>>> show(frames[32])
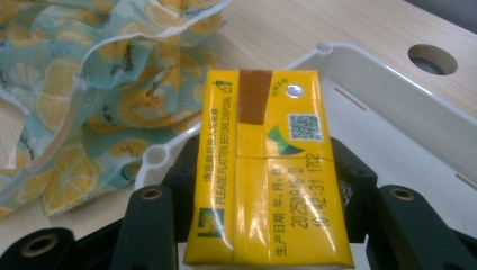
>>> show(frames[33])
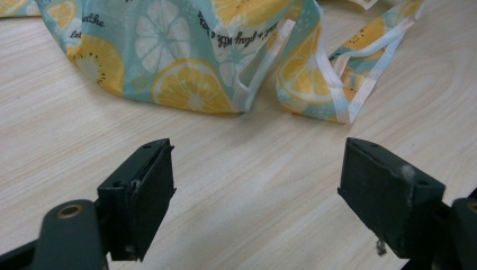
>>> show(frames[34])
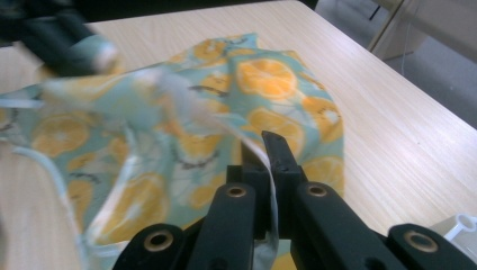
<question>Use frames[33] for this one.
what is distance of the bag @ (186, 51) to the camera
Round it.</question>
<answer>5 inches</answer>
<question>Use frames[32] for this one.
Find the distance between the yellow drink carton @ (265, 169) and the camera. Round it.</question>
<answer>3 inches</answer>
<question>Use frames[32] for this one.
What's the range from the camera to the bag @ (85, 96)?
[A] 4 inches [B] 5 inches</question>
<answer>[B]</answer>
